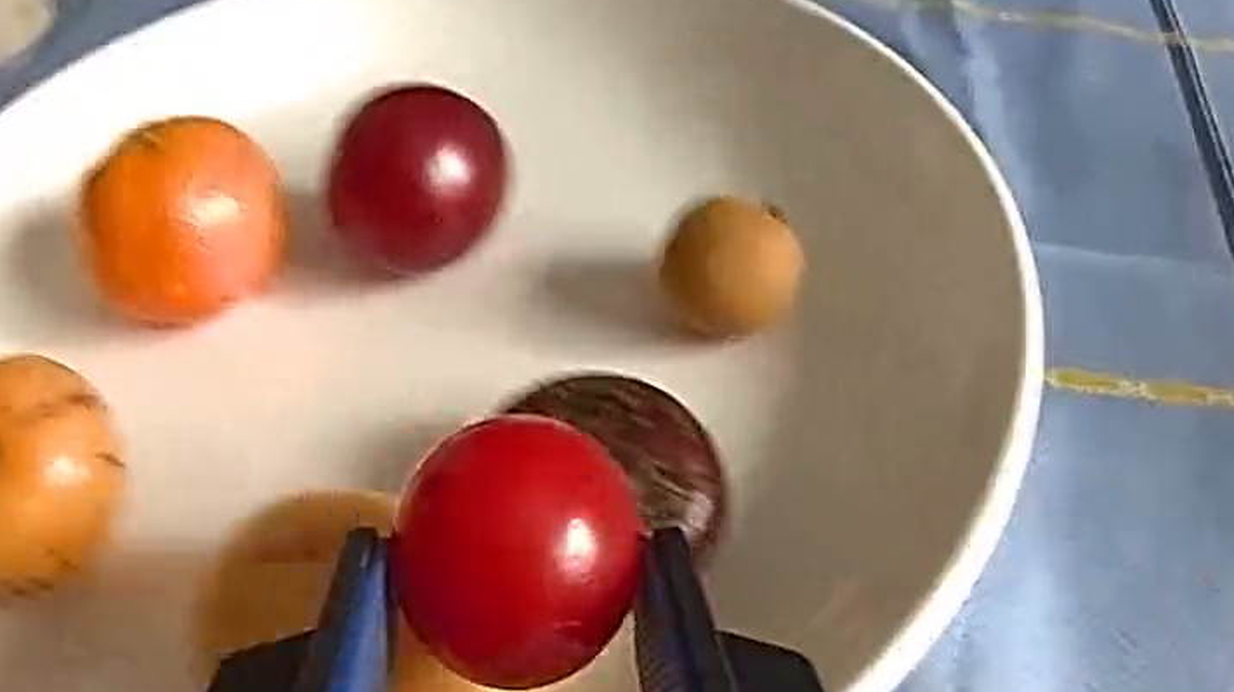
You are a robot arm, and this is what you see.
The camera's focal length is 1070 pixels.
With one ping from a sonar on the camera, would it pick up the echo off the red cherry tomato near (521, 522) before the one off the dark fruit near (665, 453)? Answer: yes
In a camera coordinate system whose z axis points into the scene, would the dark fruit near (665, 453) sit at a lower z than the red cherry tomato near (521, 522)? Answer: no
